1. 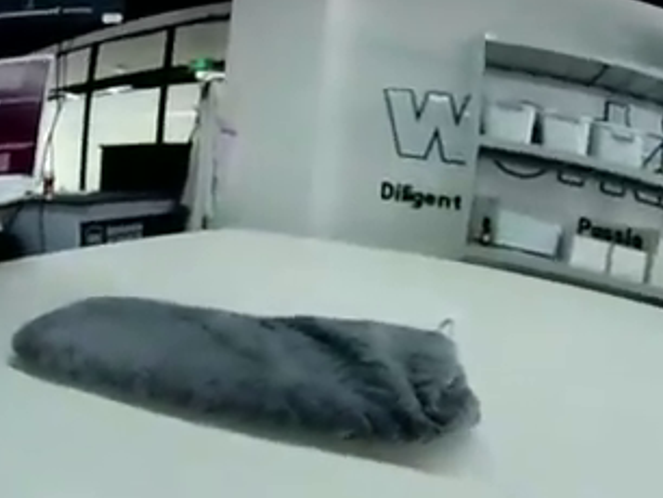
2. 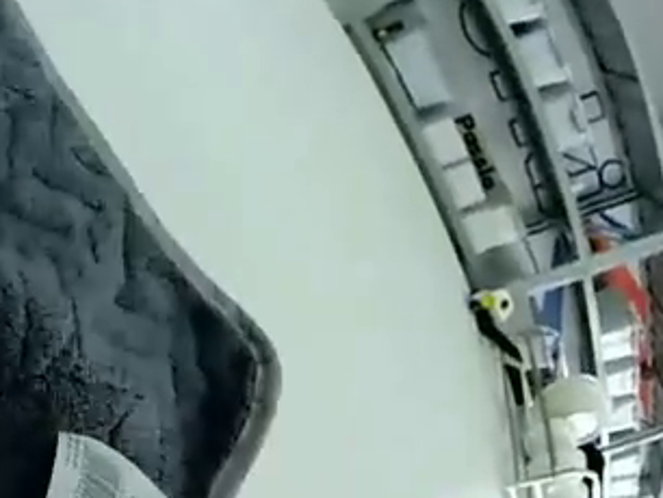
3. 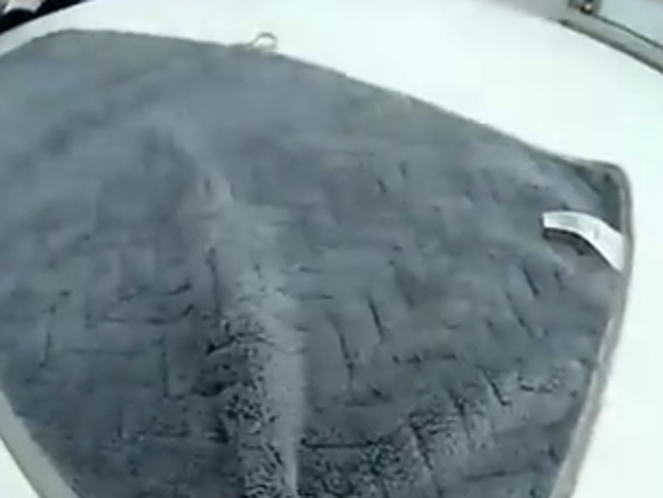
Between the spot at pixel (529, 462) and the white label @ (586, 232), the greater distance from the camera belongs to the white label @ (586, 232).
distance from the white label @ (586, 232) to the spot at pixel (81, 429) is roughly twenty-five centimetres
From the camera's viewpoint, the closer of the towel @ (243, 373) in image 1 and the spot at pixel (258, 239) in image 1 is the towel @ (243, 373) in image 1.
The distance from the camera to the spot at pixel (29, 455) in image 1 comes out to twenty centimetres.
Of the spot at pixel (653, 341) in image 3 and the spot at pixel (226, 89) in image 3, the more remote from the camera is the spot at pixel (226, 89) in image 3.
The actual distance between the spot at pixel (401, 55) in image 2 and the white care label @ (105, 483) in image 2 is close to two hundred twenty-seven centimetres.
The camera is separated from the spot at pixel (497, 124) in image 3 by thirty-three centimetres.
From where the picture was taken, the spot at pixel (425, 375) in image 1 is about thirty centimetres away.
